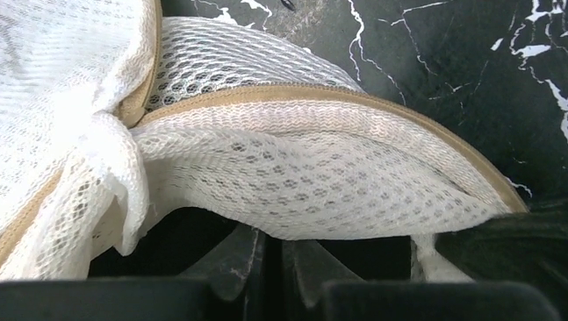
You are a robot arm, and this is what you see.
Operator: The surface at column 384, row 0 vs the laundry bag at column 301, row 172, which is nearer the lens?
(a) the surface at column 384, row 0 (b) the laundry bag at column 301, row 172
Robot: b
Operator: Would you say the surface at column 125, row 204 or the surface at column 145, row 32 is farther from the camera?
(a) the surface at column 125, row 204 (b) the surface at column 145, row 32
Robot: b
Operator: Judging by depth only, is the surface at column 65, row 67 nearer to the viewer than the surface at column 373, row 234?
(a) No (b) Yes
Robot: a
Operator: What's the z-distance of the surface at column 456, row 200 from the camera?
(a) 23.8cm (b) 11.6cm
Robot: b
Operator: Now find how far the surface at column 384, row 0 is from the laundry bag at column 301, row 172.
(a) 10.0cm (b) 5.3cm
Robot: a
Operator: Say the depth of the surface at column 68, row 110.
(a) 12.1cm (b) 17.6cm (c) 25.6cm (d) 37.1cm
Robot: a
